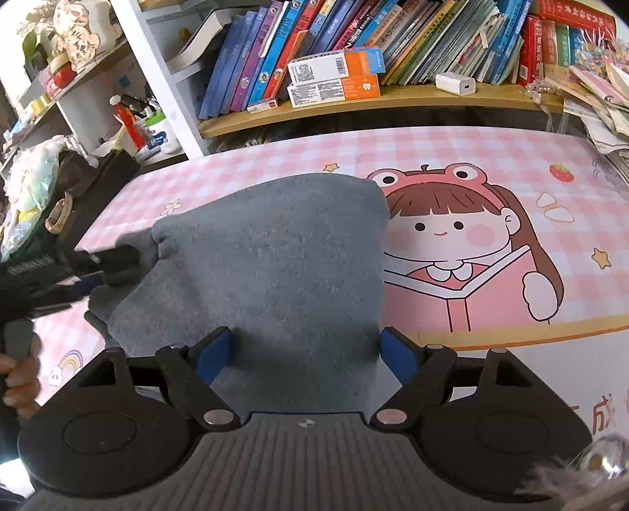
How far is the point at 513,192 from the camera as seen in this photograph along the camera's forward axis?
0.248 metres

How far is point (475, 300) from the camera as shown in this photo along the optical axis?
0.625ft

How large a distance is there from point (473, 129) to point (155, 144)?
697 millimetres

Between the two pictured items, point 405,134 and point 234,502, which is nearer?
point 234,502

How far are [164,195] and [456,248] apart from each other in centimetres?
44.2

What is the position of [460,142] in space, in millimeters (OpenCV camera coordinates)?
(206, -159, 329)

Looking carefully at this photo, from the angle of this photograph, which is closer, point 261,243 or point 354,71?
point 261,243

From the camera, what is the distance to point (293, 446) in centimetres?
4.8

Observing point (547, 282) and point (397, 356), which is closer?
point (397, 356)

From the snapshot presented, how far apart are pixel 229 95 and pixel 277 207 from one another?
459 mm

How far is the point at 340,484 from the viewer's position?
3.9 centimetres

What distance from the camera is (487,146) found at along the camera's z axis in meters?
0.310

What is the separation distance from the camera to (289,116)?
17.34 inches

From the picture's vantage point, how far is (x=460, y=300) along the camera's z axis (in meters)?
0.194

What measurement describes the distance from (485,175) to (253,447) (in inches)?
13.31

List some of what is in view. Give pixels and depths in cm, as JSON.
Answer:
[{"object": "grey knit garment", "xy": [275, 267], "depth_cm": 13.6}, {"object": "pink checked mat", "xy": [452, 157], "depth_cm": 31.0}]

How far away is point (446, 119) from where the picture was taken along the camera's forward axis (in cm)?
50.2

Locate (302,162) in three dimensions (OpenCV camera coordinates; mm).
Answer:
(-3, -135, 382)
